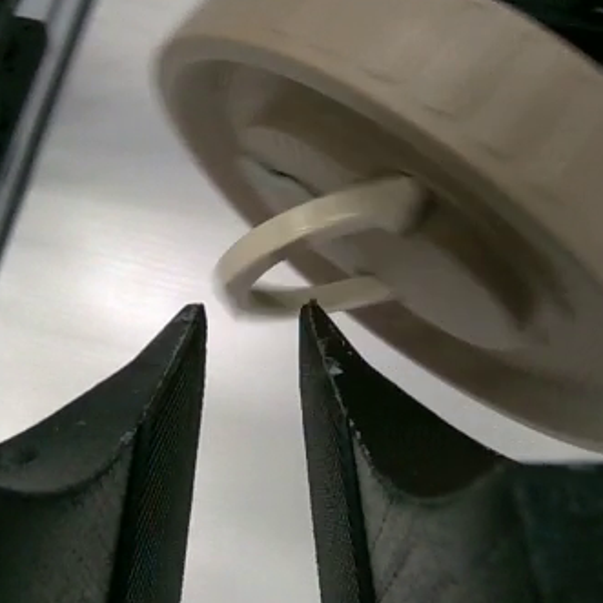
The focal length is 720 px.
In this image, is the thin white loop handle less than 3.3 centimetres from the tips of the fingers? No
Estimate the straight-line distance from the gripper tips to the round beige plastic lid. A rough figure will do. 5 centimetres
